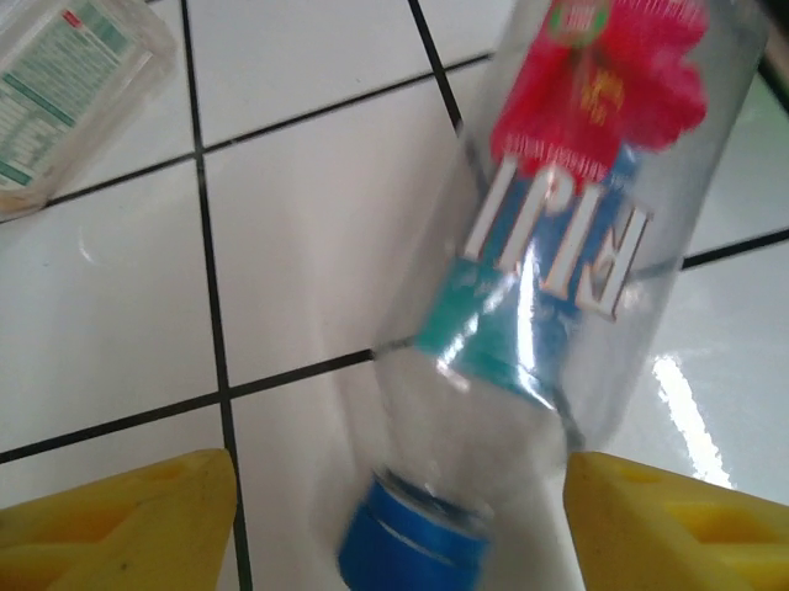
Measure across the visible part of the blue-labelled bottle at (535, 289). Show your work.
True span ≈ 7.6 cm
Endpoints: (420, 242), (652, 337)
Span in pixels = √((652 - 420)² + (337 - 242)²) = 251 px
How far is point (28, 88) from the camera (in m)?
0.167
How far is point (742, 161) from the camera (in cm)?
15.2
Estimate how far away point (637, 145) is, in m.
0.101
